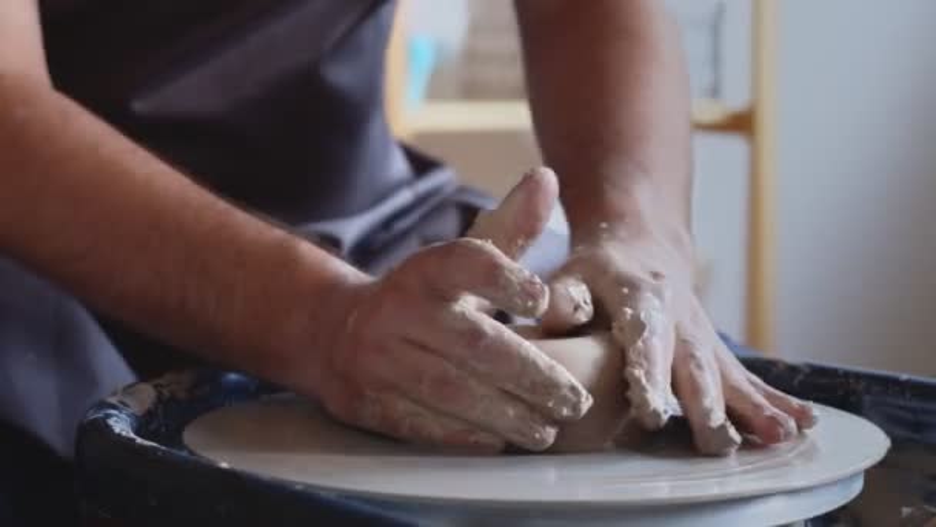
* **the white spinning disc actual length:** 31.5 cm
